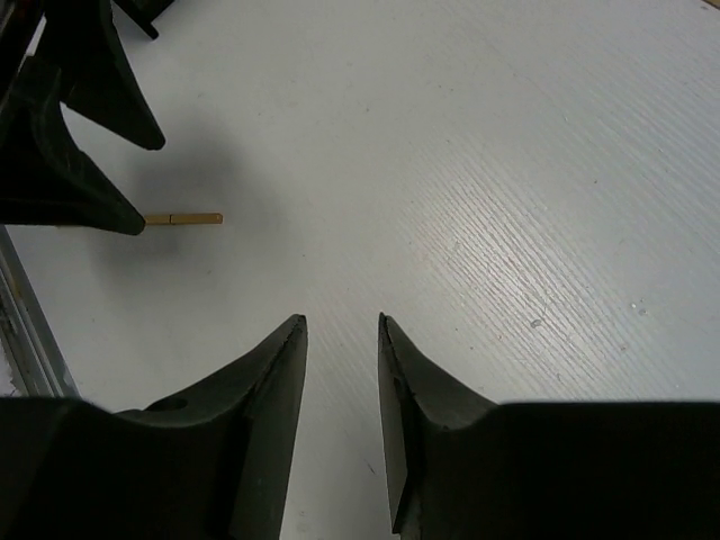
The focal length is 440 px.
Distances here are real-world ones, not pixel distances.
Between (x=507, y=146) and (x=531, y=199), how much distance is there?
3.8 centimetres

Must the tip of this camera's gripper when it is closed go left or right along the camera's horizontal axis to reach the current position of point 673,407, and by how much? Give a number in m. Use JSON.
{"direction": "right", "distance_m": 0.031}

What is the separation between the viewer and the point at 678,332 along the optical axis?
0.234 meters

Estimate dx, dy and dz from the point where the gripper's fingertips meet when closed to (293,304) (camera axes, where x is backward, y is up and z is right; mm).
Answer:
(-143, -2, -38)

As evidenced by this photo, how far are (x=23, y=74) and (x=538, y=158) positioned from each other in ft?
0.847

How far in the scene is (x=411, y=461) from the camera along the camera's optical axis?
61 mm

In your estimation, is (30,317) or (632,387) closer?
(632,387)

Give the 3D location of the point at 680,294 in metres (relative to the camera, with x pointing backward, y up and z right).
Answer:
(-0.237, -0.009, 0.174)

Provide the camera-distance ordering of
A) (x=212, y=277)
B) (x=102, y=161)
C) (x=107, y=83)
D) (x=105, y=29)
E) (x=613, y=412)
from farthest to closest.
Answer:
(x=102, y=161) → (x=212, y=277) → (x=107, y=83) → (x=105, y=29) → (x=613, y=412)

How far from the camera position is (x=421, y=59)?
0.993 ft

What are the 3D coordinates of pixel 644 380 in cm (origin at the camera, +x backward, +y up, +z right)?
(-23.3, -5.6, 15.2)

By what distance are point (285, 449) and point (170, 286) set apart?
0.795 ft

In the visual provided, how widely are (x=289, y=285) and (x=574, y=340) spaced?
0.581 ft

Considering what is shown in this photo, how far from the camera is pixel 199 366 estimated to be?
300mm

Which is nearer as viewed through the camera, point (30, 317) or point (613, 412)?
point (613, 412)

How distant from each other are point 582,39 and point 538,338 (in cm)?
19.1

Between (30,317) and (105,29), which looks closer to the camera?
(105,29)

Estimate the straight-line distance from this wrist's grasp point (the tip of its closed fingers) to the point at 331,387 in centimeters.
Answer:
13.7

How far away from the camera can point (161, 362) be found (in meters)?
0.308

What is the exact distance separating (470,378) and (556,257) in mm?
87

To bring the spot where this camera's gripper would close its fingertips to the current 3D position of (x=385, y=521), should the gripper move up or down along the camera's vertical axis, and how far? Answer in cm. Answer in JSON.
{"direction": "down", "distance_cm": 12.4}

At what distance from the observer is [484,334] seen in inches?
10.17

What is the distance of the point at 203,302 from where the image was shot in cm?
30.9

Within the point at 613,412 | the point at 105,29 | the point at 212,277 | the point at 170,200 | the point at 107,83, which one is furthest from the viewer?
the point at 170,200

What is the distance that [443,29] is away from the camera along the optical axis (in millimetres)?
303

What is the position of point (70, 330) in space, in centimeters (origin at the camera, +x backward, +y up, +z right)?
(-33.4, -4.1, -22.2)

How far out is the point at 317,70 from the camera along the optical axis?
322 millimetres
